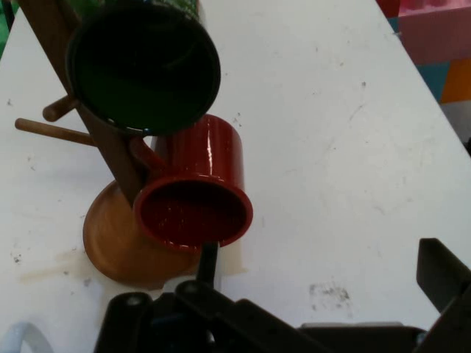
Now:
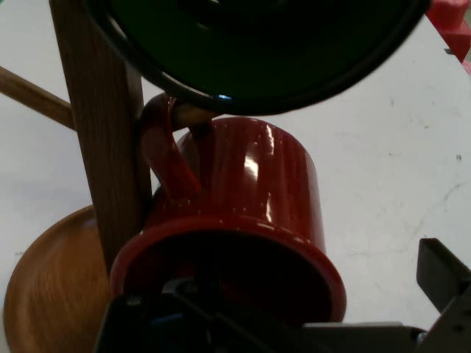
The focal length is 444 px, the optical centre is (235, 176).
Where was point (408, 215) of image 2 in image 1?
[324, 137]
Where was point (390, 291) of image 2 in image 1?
[309, 189]
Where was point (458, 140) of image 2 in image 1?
[364, 70]
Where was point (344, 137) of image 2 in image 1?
[280, 88]
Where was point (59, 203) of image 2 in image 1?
[97, 180]
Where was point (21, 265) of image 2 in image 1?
[86, 222]
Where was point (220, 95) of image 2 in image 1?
[152, 129]
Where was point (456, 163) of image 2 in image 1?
[361, 89]
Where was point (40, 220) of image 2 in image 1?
[89, 194]
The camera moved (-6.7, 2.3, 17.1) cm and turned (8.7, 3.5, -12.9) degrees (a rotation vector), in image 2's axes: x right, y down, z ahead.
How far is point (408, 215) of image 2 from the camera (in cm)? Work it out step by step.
Match in image 1: (324, 137)
Lens distortion: small
Without the rotation = (324, 137) rotated by (-8.7, -3.5, 12.9) degrees = (295, 222)
Parallax in x = 295 - 408 = -113 px
Pixels from centre = 295 - 235 = 60 px
Depth = (focal length * move right - pixels from centre * move ahead) / parallax = (444 * (-6.7) - 60 * 17.1) / (-113) = (-2974.8 - 1026) / (-113) = -4000.8 / (-113) = 35.4 cm
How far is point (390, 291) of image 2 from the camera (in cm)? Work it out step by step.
Match in image 1: (309, 189)
Lens distortion: small
Without the rotation = (309, 189) rotated by (-8.7, -3.5, 12.9) degrees = (270, 270)
Parallax in x = 270 - 390 = -120 px
Pixels from centre = 270 - 235 = 35 px
Depth = (focal length * move right - pixels from centre * move ahead) / parallax = (444 * (-6.7) - 35 * 17.1) / (-120) = (-2974.8 - 598.5) / (-120) = -3573.3 / (-120) = 29.8 cm
